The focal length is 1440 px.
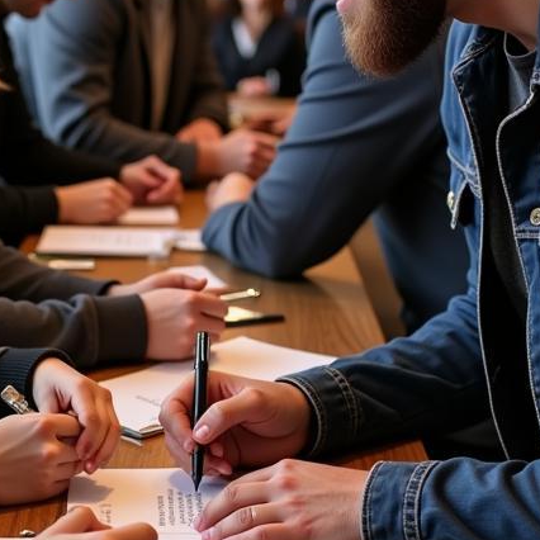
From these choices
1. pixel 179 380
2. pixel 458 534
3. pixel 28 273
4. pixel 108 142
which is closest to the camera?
pixel 458 534

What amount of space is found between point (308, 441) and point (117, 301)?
0.48 metres

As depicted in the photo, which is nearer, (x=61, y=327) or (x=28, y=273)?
(x=61, y=327)

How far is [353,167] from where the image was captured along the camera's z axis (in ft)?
7.22

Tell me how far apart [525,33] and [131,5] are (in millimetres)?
2395

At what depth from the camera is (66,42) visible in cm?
357

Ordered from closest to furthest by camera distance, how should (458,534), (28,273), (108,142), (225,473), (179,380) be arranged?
(458,534) < (225,473) < (179,380) < (28,273) < (108,142)

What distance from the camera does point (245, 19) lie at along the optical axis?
725 cm

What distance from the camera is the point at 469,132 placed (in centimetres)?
146

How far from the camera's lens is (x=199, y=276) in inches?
79.0

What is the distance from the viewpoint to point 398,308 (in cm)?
338

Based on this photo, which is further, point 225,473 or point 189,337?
point 189,337

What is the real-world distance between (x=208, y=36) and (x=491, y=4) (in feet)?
9.02

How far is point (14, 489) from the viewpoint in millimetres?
1321

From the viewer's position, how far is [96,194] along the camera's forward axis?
289 cm

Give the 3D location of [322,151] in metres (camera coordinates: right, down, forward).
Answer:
(0.08, -0.18, 2.22)

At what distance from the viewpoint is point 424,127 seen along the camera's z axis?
2.14m

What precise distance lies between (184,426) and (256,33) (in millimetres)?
5939

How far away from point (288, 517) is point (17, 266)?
1111 millimetres

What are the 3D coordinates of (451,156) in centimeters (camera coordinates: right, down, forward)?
(20, -13, 160)

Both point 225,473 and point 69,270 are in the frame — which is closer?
point 225,473

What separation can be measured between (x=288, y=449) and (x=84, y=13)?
2.38 m

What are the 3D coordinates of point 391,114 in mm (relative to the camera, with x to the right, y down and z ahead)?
(179, -231, 2147)
